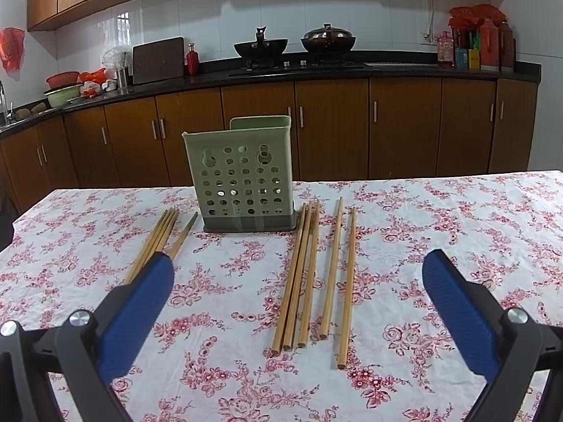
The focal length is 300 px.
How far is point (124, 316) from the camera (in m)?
0.07
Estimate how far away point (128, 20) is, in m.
1.80
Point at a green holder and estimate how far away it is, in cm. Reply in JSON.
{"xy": [240, 175], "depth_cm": 36.9}
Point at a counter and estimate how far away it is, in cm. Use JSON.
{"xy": [520, 244], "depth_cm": 31.5}
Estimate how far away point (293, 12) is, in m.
1.82
